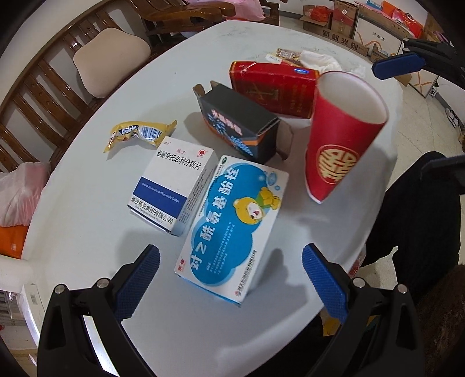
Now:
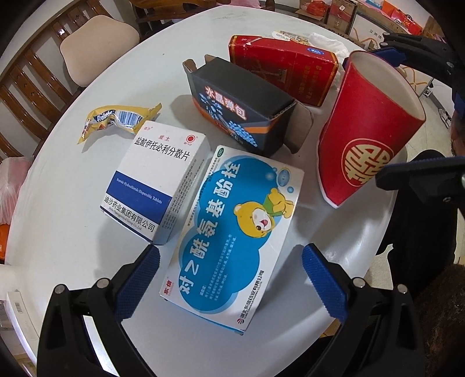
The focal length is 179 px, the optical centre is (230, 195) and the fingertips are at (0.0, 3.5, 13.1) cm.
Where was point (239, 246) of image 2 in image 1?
[237, 230]
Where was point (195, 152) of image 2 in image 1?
[205, 163]
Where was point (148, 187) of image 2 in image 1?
[168, 190]
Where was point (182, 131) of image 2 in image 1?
[195, 146]
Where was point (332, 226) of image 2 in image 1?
[316, 217]
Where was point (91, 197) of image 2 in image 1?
[117, 198]
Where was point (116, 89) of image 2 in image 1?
[135, 104]
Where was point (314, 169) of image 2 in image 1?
[301, 171]
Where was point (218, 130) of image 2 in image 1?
[223, 143]
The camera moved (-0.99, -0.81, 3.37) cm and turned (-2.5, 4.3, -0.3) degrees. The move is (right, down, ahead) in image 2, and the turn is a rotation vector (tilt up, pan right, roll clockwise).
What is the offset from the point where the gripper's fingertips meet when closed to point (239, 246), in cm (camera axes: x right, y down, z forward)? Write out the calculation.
In image 1: (237, 230)
Lens distortion: small
With the camera's turn undone = (237, 230) rotated by (2.5, -4.3, 0.3) degrees = (223, 222)
Shift in y = 222 - 246 = -24 px
Pixels from centre = 222 - 195 = 27 px
Depth = (focal length * move down - pixels from centre * move ahead) / shift = (179 * (-0.81) - 27 * 3.37) / (-24) = (-144.99 - 90.99) / (-24) = -235.98 / (-24) = 9.8 cm
Right of the camera = (x - centre x) * depth / focal length = (239 - 230) * 9.8 / 179 = 0.5 cm
Down from the camera = (y - centre y) * depth / focal length = (246 - 195) * 9.8 / 179 = 2.8 cm
Offset = (right, down, depth) - fingertips = (0.5, 2.8, 9.8) - (0.0, 3.5, 13.1) = (0.5, -0.7, -3.3) cm
Is that point where the fingertips would close? maybe
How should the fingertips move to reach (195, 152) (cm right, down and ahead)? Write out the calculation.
In image 1: (205, 163)
Lens distortion: small
With the camera's turn undone = (205, 163) rotated by (2.5, -4.3, 0.3) degrees = (191, 154)
Shift in x = 191 - 195 = -4 px, too small to triangulate
Depth ≈ 11.8 cm
Right of the camera ≈ -2.4 cm
Down from the camera ≈ -3.0 cm
Offset = (right, down, depth) - fingertips = (-2.4, -3.0, 11.8) - (0.0, 3.5, 13.1) = (-2.4, -6.5, -1.3) cm
Is that point where the fingertips would close? no
